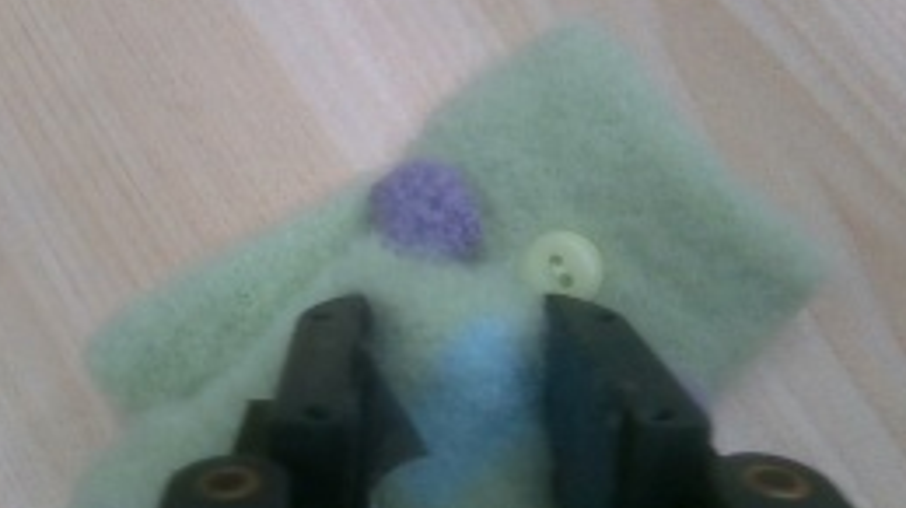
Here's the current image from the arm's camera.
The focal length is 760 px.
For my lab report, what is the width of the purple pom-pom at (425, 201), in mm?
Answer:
Roughly 14mm
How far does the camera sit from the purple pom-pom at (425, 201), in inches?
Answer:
Roughly 3.9in
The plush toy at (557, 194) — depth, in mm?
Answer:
Roughly 105mm
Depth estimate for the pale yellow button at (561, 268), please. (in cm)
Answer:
Roughly 10.1cm
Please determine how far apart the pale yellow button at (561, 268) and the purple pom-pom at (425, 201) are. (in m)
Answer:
Roughly 0.020m
